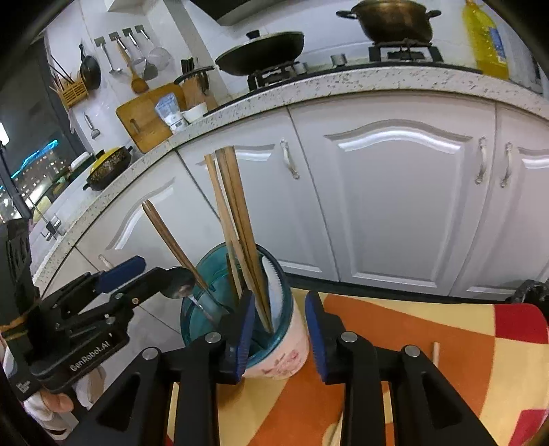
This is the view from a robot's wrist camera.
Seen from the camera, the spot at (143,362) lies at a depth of 6.1 cm.
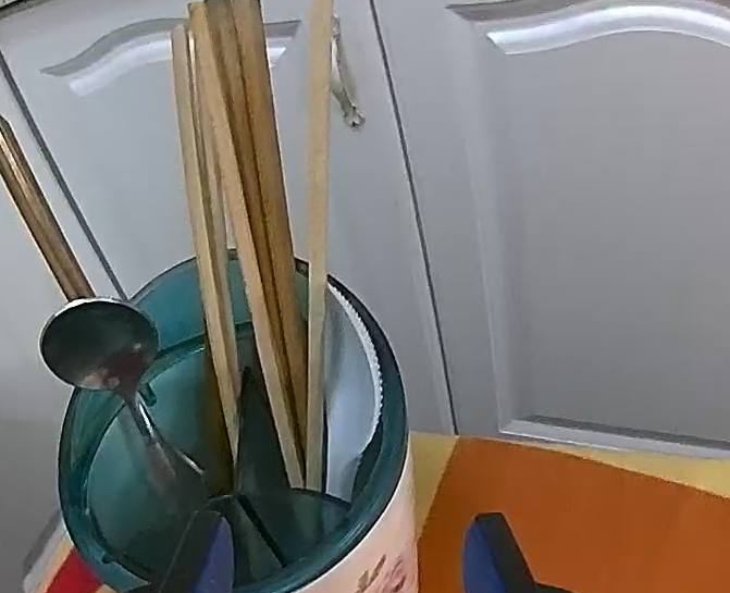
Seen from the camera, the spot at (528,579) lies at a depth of 9.5 cm.
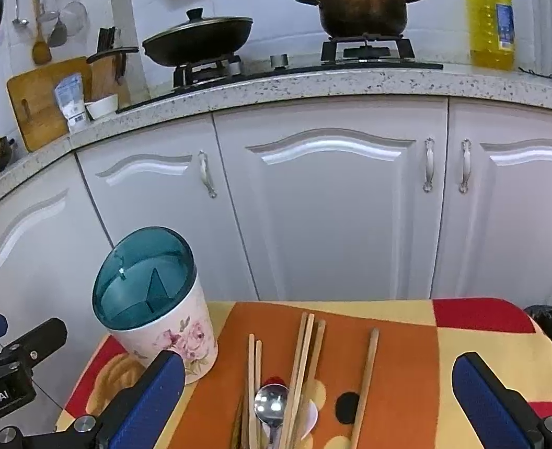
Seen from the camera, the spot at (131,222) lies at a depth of 82.3 cm.
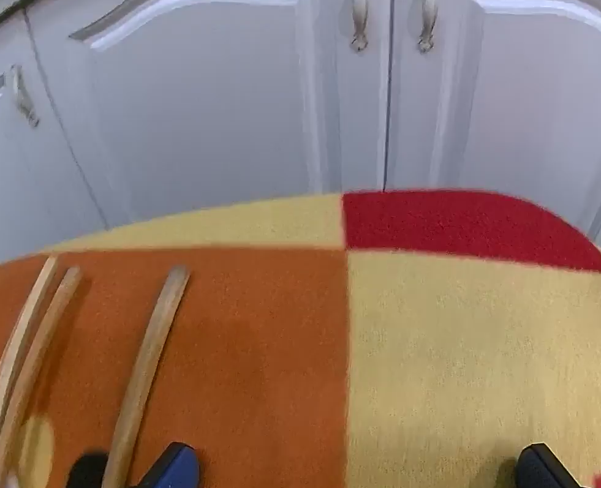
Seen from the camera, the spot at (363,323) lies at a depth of 13.4 cm.
